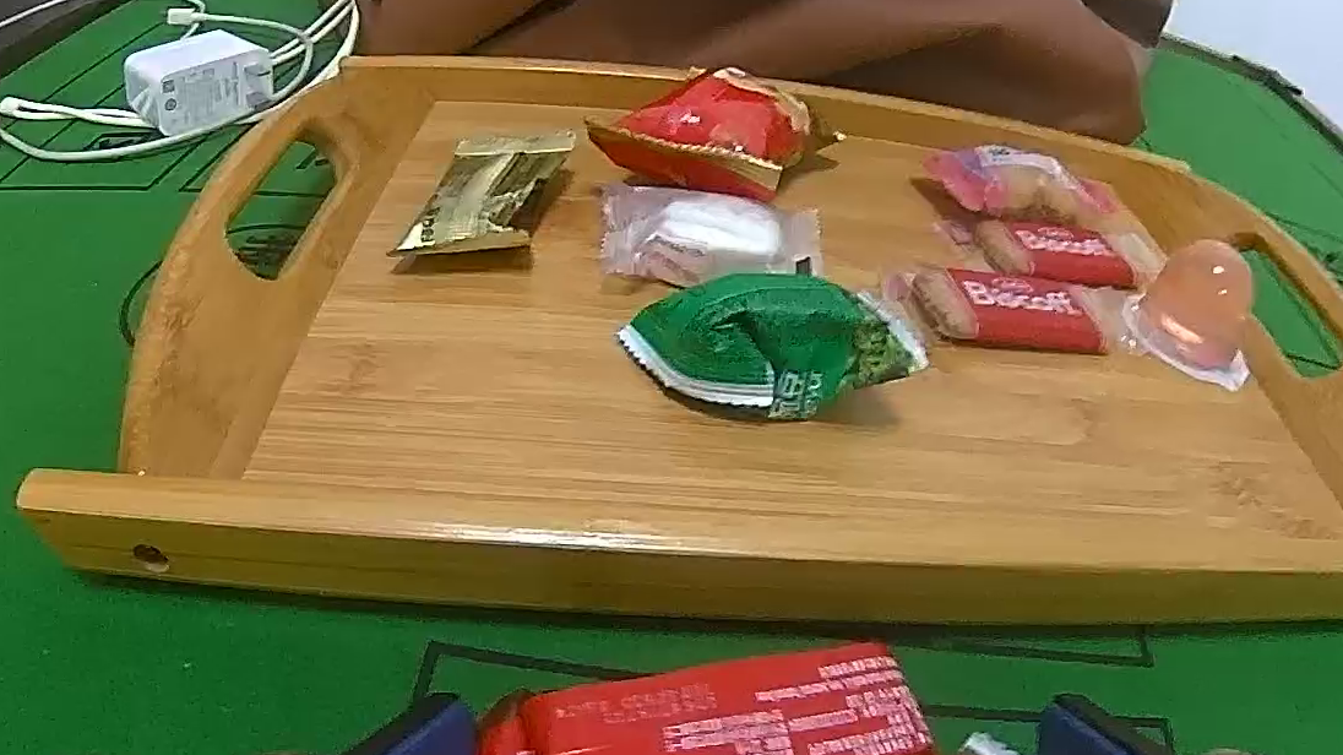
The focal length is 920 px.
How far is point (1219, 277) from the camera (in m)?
0.264
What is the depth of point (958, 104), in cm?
36.4
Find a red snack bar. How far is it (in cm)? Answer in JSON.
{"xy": [718, 742], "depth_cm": 15.1}
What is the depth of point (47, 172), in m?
0.280
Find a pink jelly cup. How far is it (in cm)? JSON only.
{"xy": [1196, 300], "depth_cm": 26.8}
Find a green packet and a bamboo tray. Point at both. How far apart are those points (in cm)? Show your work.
Green packet: pixel (768, 337), depth ≈ 20.4 cm
Bamboo tray: pixel (522, 446), depth ≈ 19.9 cm
Offset in the image plane ≈ 6.0 cm
Depth offset = 20.4 - 19.9 = 0.5 cm
Total distance = √(offset in the image plane² + depth offset²) = √(6.0² + 0.5²) = 6.0 cm
